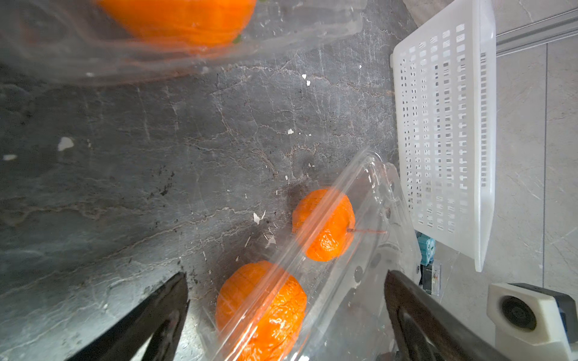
**Question:** you're the gripper. is the white perforated basket located at <444, 59> less than 190 millimetres from your fingertips? (yes/no)
**Answer:** no

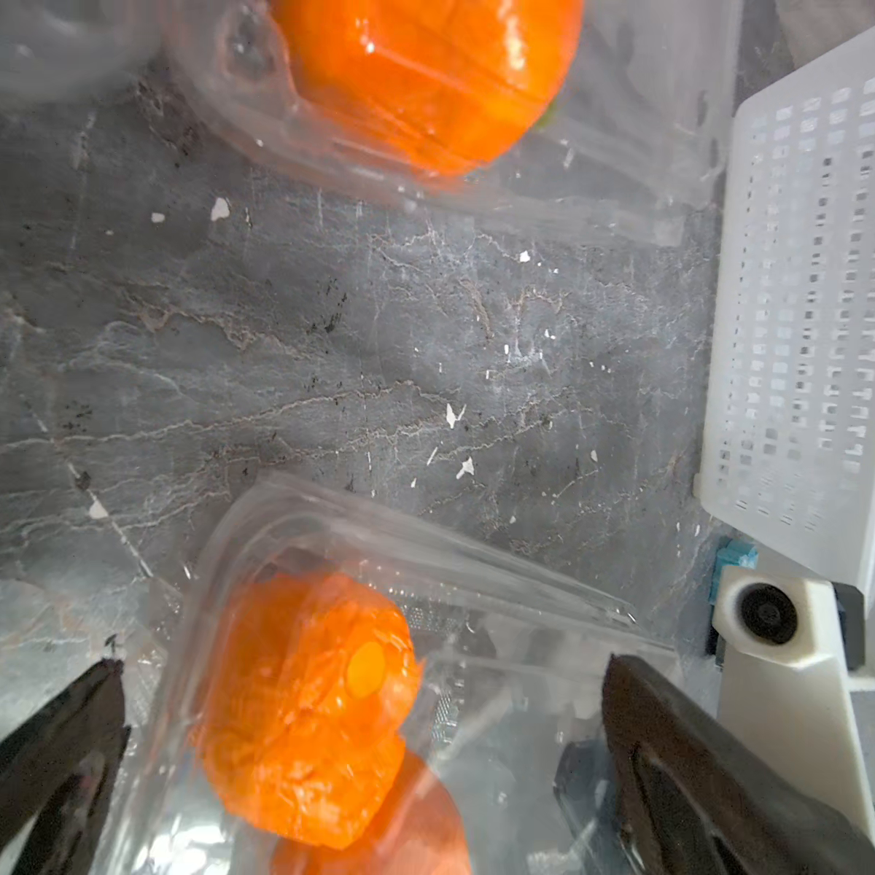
**Question:** you're the gripper. is the white perforated basket located at <854, 138> less than 900 millimetres from your fingertips? (yes/no)
**Answer:** yes

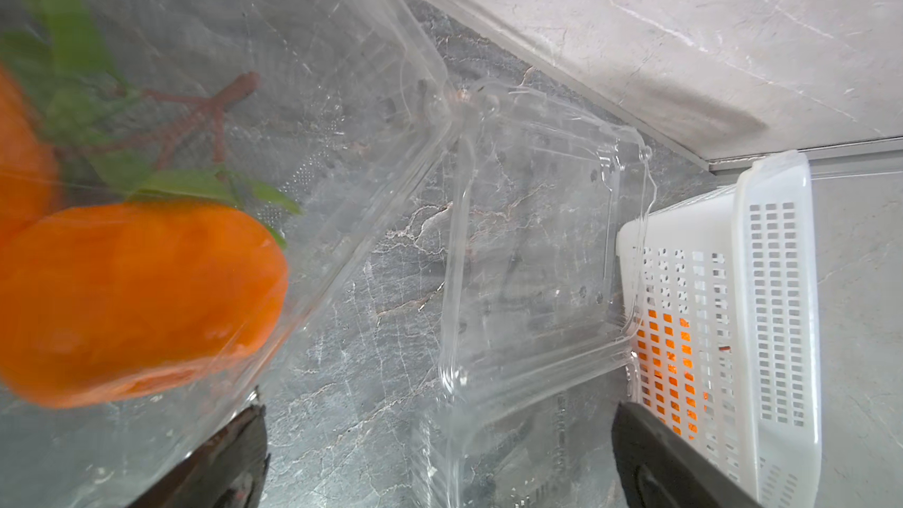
**Question:** you're the gripper. is the container located at <552, 172> less than 400 millimetres from your fingertips? (yes/no)
**Answer:** yes

